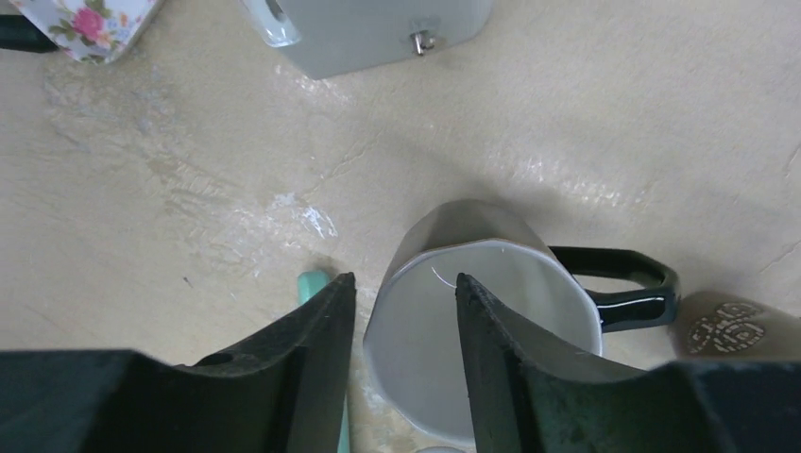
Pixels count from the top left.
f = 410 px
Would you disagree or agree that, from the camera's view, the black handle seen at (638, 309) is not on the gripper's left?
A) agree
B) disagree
A) agree
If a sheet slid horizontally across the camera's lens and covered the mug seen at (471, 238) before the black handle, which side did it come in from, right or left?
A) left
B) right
A) left
